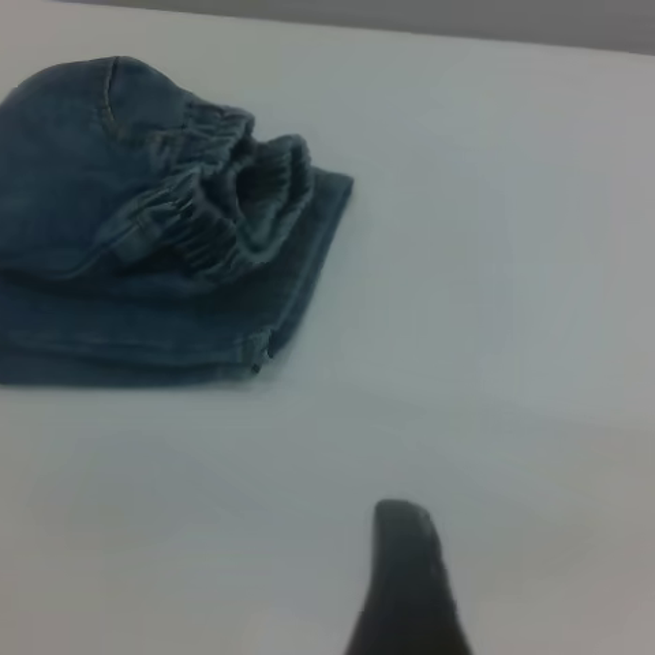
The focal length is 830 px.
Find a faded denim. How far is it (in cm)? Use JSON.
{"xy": [111, 238], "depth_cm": 49.9}
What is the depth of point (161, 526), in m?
0.470
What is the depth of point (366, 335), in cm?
54.2
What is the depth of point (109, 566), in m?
0.456
